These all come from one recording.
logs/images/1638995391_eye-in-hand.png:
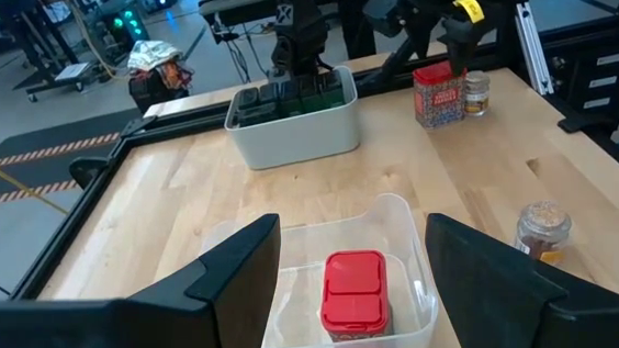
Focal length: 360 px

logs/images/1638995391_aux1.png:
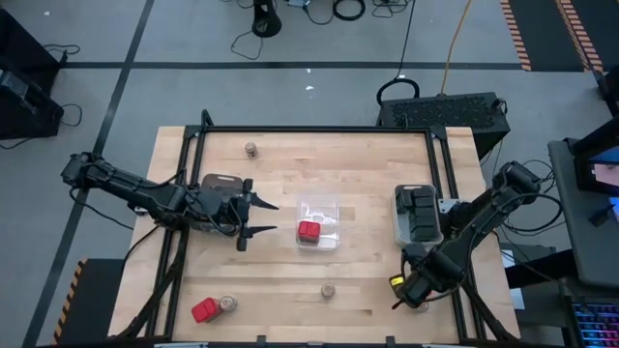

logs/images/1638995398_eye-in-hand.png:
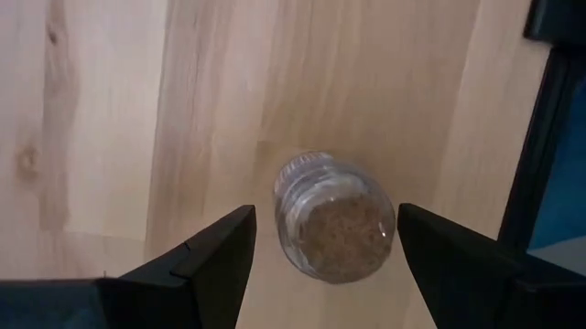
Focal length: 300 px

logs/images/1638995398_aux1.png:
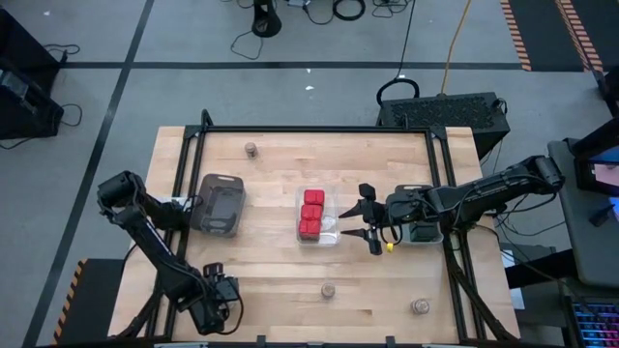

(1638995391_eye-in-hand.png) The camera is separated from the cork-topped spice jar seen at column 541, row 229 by 30.3 centimeters.
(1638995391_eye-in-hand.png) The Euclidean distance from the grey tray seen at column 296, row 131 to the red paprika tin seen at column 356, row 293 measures 29.0 centimeters.
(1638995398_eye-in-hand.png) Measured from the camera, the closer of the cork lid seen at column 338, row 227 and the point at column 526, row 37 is the cork lid seen at column 338, row 227.
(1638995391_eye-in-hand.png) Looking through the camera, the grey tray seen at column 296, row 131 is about 50.3 centimeters away.
